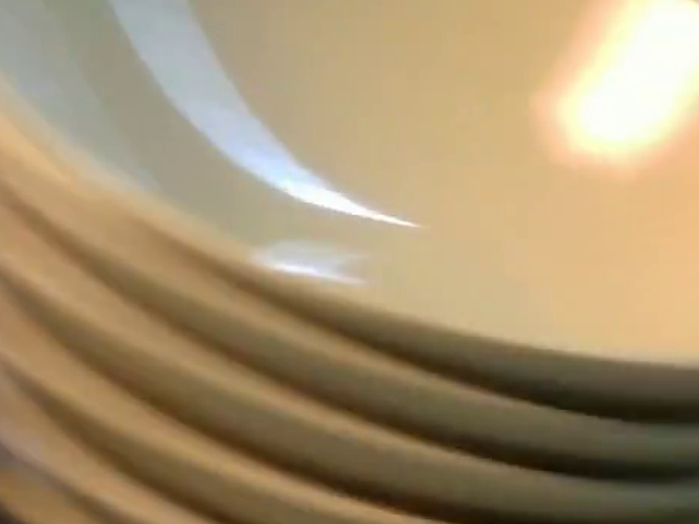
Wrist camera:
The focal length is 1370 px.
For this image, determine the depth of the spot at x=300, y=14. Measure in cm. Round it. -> 39
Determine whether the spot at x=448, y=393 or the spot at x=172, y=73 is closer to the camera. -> spot at x=448, y=393
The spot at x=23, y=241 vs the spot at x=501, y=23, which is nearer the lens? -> spot at x=23, y=241
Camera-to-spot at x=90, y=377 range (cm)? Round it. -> 25
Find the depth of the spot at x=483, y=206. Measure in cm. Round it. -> 39
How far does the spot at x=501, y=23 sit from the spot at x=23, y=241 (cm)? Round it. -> 19
